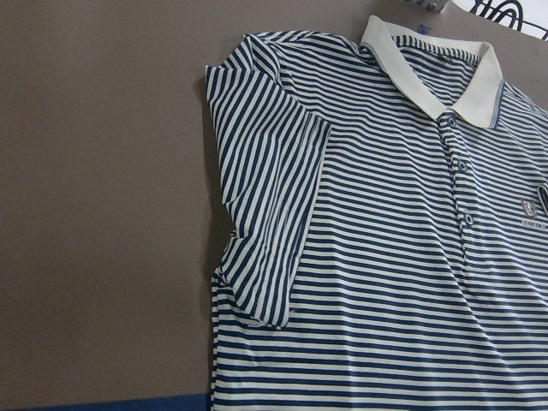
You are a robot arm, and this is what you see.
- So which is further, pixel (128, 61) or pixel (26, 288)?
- pixel (128, 61)
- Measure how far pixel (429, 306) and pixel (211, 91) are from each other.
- about 22.8 centimeters
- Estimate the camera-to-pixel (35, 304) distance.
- about 20.7 centimeters
